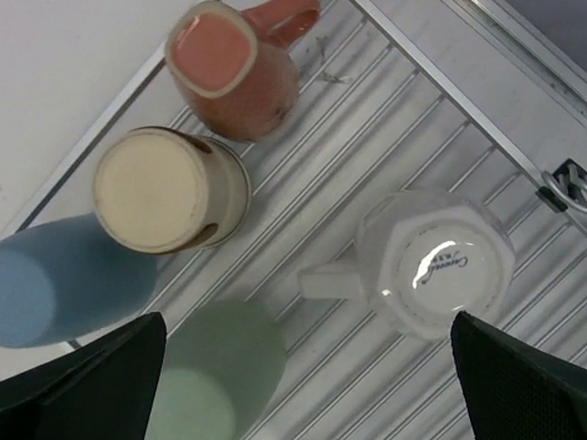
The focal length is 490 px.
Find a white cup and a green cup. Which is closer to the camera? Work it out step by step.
White cup: at (433, 260), depth: about 21.9 cm
Green cup: at (226, 353), depth: about 26.3 cm
Compare the depths: 21.9 < 26.3
Closer to the camera: white cup
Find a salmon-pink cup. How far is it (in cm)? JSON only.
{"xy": [231, 67], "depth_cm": 24.0}
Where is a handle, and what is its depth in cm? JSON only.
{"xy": [284, 18], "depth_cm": 26.1}
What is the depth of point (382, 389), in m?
0.39
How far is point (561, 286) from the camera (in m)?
0.37
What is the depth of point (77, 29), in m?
0.38
